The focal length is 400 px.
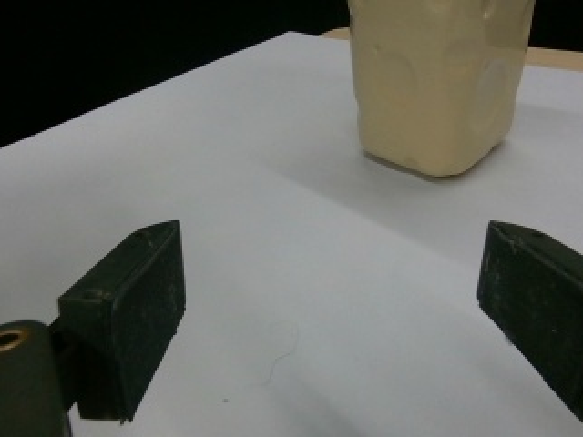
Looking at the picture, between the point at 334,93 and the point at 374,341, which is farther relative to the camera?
the point at 334,93

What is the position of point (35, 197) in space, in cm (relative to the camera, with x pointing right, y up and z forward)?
(-20.8, 1.7, 32.2)

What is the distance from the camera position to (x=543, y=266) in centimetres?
7.7

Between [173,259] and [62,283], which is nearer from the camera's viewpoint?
[173,259]

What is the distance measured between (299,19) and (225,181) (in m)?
0.647

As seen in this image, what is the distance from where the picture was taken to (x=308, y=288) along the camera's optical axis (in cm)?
19.7

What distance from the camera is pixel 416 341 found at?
0.164 meters

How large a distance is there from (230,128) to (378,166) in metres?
0.153

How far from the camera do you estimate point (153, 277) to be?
78 mm

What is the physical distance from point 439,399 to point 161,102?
0.411 m

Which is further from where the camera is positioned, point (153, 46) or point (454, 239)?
point (153, 46)

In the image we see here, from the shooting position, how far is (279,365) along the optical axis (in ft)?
0.548

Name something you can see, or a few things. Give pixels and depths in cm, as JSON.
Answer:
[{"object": "cup", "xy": [434, 82], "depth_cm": 20.2}]

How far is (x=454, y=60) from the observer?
0.629 feet

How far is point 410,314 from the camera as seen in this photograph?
17.5 centimetres

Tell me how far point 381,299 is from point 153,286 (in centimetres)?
12.9

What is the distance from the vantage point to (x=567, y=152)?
0.244m

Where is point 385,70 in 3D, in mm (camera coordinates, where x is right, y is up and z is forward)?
(52, 83, 220)
